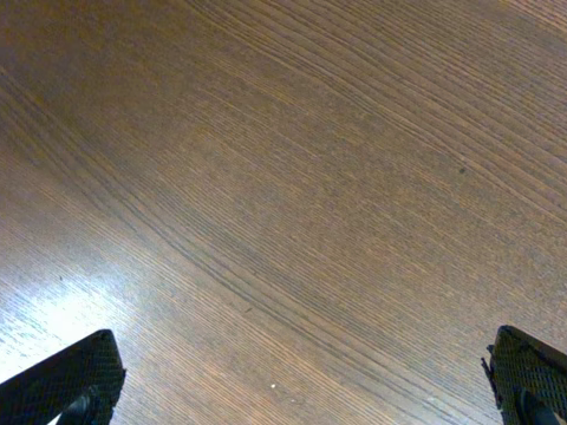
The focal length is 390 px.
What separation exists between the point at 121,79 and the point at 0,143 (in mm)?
123

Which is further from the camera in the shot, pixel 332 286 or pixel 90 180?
pixel 90 180

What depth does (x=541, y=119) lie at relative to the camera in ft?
0.791

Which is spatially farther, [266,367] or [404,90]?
[266,367]

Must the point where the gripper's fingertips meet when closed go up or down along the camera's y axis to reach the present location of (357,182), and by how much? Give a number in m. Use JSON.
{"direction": "up", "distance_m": 0.055}

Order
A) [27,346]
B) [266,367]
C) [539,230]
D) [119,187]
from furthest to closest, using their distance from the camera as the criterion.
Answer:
[27,346]
[119,187]
[266,367]
[539,230]

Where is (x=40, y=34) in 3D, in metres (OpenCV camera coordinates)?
(-0.199, -0.146, 0.327)

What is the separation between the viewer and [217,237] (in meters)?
0.295

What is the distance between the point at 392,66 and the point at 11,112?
31.3 cm

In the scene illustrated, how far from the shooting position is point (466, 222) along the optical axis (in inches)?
9.98

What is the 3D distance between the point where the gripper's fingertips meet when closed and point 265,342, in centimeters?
20.4

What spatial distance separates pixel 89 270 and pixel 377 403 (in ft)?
0.812

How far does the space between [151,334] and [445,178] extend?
252 millimetres

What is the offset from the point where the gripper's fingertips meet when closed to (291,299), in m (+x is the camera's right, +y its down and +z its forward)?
(0.000, 0.030, 0.188)

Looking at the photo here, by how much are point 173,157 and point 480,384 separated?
0.908 feet

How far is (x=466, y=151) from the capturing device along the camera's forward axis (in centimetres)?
25.3

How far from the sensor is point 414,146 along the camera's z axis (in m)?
0.260

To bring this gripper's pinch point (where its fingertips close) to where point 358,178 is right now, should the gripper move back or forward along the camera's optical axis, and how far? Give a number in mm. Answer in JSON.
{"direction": "forward", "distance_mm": 175}

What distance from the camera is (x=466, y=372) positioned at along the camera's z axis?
10.05 inches

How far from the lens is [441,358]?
0.259 meters

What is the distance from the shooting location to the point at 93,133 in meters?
0.317

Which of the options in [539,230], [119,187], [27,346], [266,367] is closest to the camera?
[539,230]

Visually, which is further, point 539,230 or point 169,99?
point 169,99

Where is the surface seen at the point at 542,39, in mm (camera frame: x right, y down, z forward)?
(171, -114, 240)

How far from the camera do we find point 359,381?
272 mm

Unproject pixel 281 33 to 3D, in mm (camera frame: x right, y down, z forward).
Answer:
(-1, -131, 281)

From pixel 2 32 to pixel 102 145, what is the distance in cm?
13.4
